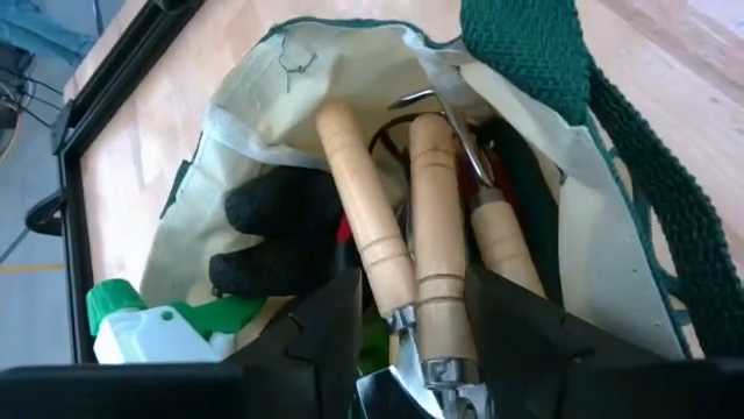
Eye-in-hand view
(1) Counting items across the picture from one side, which side, left or right, should you count from for the green spray bottle seen at column 152, row 320 to be counted before the wooden handles seen at column 395, row 233?
Solution: left
(2) In this photo, which way should my eyes move to go from the black glove seen at column 279, row 233 to the wooden handles seen at column 395, row 233, left or right?
Solution: right
(3) If the image were flipped so that up becomes down, which side of the green spray bottle seen at column 152, row 320 would the black glove seen at column 279, row 233 be on, left or right?
Solution: right
